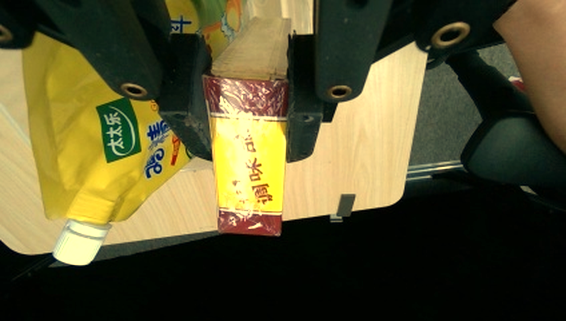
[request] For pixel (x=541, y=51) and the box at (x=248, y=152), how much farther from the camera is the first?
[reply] about 14.3 centimeters
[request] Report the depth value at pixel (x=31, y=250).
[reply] about 44.8 centimeters
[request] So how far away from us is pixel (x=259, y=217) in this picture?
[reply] about 10.8 centimeters
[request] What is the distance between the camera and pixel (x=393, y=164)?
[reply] about 39.9 centimeters
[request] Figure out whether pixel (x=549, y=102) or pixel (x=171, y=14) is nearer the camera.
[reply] pixel (x=171, y=14)
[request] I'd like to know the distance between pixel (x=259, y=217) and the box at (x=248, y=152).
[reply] about 3.0 centimeters
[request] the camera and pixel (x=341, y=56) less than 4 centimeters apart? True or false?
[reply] false
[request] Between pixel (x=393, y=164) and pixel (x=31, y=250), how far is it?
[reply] about 56.1 centimeters
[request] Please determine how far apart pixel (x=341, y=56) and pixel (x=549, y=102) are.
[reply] about 31.9 centimeters
